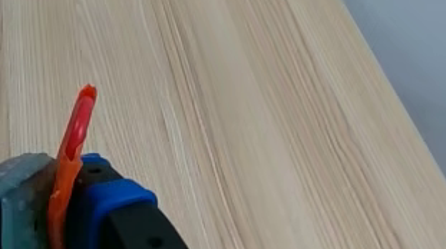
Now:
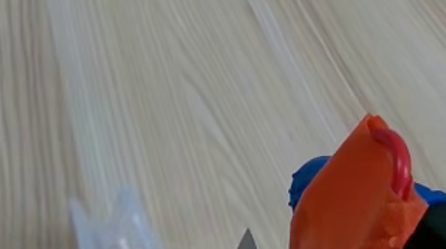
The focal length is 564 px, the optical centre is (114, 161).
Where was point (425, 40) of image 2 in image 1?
[286, 168]
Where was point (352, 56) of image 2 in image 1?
[231, 173]
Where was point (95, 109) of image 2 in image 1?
hidden
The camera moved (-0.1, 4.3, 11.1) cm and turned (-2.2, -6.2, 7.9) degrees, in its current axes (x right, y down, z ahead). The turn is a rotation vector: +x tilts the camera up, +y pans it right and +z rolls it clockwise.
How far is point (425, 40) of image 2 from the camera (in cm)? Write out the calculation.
In image 1: (286, 168)
Lens distortion: too large to triangulate
Depth by eye ≈ 36.5 cm
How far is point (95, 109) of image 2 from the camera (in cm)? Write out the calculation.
In image 1: hidden, so can't triangulate
Depth by eye ≈ 34.4 cm
